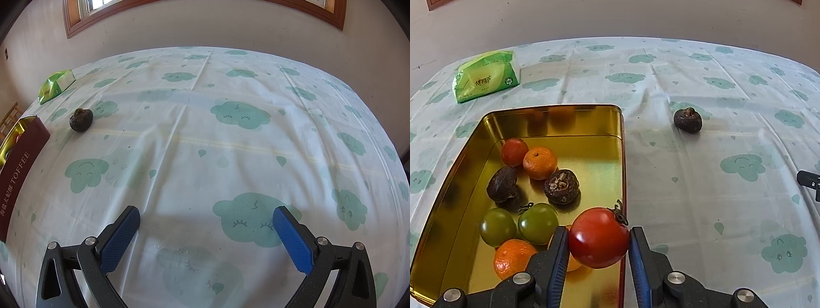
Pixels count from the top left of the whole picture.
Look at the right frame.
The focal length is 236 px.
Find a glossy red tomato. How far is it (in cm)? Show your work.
Position in the image: (599, 238)
Edge pixels: (590, 208), (608, 267)
Size in the image = sqrt((608 - 590)^2 + (267 - 208)^2) = 62 px
Actual size ≈ 3.1 cm
Depth = focal length * actual size / size in the image = 236 * 3.1 / 62 = 11.8 cm
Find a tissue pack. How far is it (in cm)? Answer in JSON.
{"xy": [487, 77], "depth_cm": 38.6}
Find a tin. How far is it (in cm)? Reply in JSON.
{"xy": [540, 120], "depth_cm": 28.1}
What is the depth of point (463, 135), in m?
0.33
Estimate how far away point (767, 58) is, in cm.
51.0
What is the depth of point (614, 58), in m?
0.47
